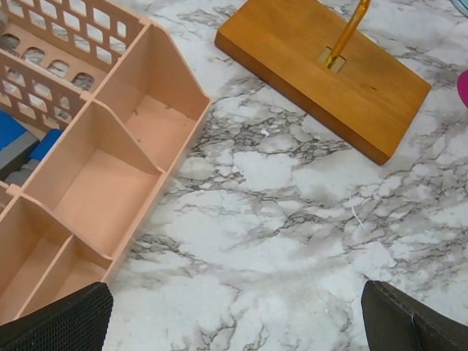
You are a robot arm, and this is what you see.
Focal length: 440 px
For the peach organiser at pixel (59, 224), what's the left/right correction for the gripper? (Unit: inches)
left by 4.6

Distance of the peach organiser at pixel (59, 224) from the lens? (Unit: inches) Number only.
11.0

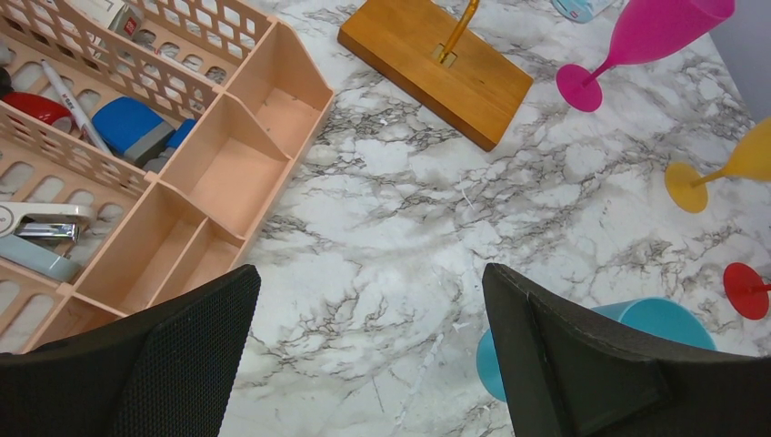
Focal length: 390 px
For the peach organiser at pixel (196, 207), what's the left/right correction for the gripper? (Unit: inches)
left by 4.9

Distance of the peach organiser at pixel (196, 207) from the lens? (Unit: inches) Number only.
10.6

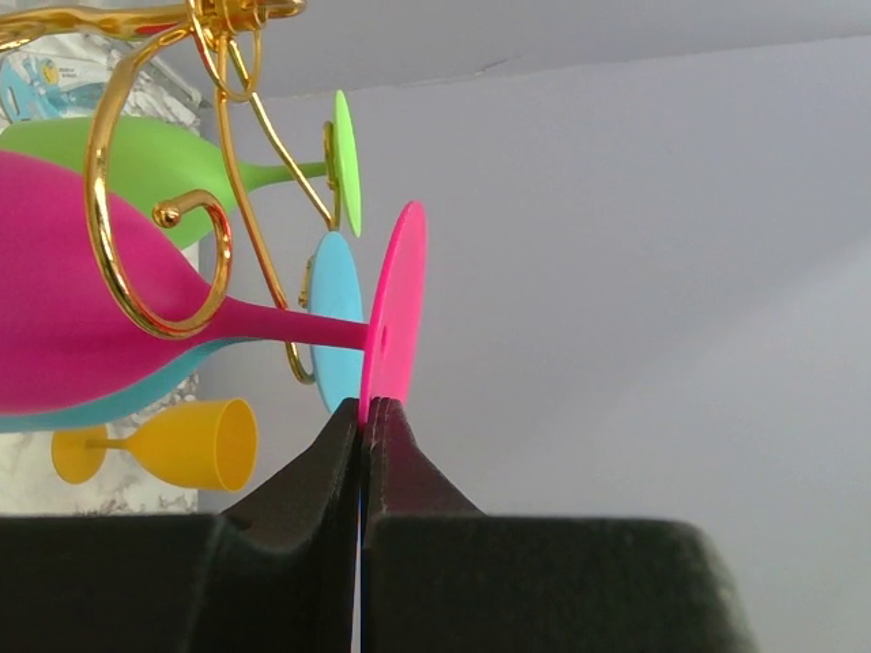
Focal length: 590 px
For the green goblet at pixel (166, 162), what's the left/right correction for the gripper? (Unit: inches)
left by 4.1

Distance of the green goblet at pixel (166, 162) from the lens? (Unit: inches) Number only.
11.3

